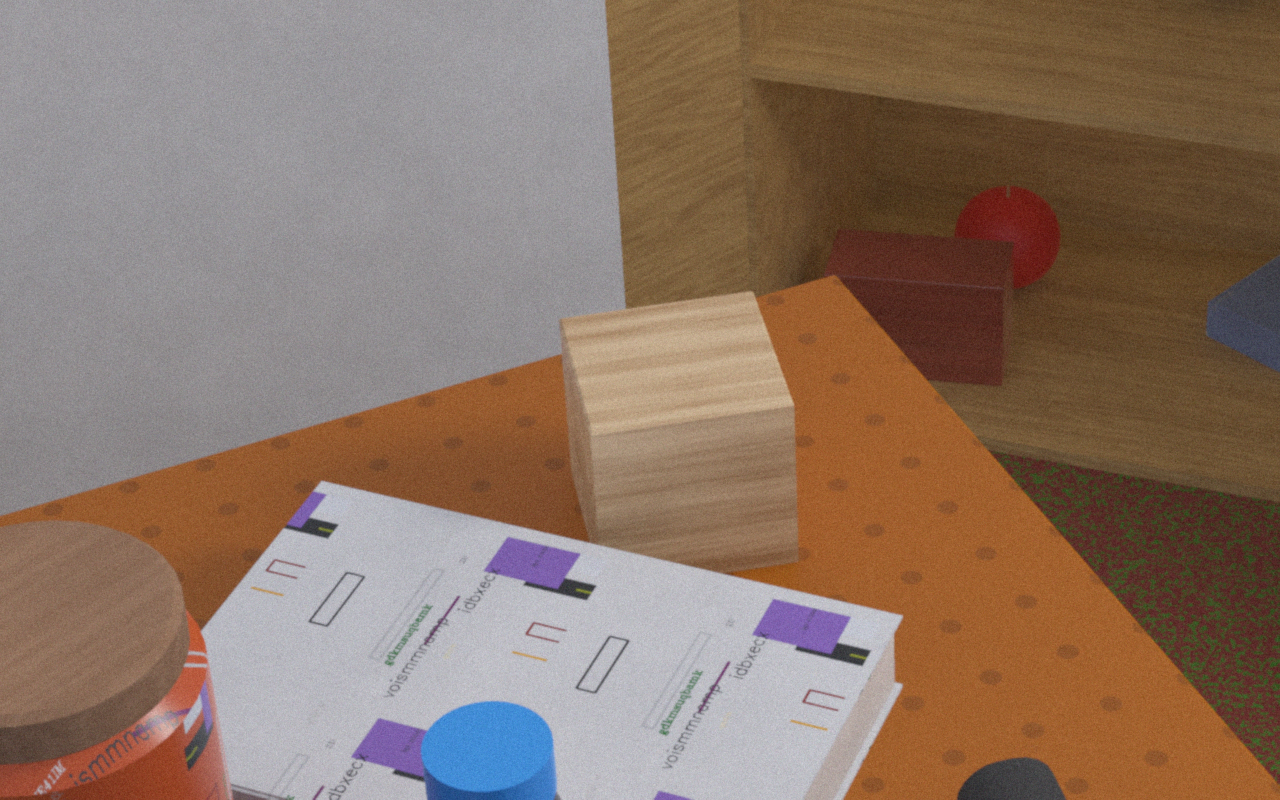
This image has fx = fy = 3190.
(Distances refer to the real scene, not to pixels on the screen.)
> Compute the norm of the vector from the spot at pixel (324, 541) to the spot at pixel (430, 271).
0.39m.
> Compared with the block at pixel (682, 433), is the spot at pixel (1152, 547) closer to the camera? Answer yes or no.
No.
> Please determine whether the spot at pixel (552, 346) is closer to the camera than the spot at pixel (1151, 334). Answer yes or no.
Yes.
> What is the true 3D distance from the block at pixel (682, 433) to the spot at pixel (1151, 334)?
1.42m.
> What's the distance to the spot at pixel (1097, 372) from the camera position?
2.27m.
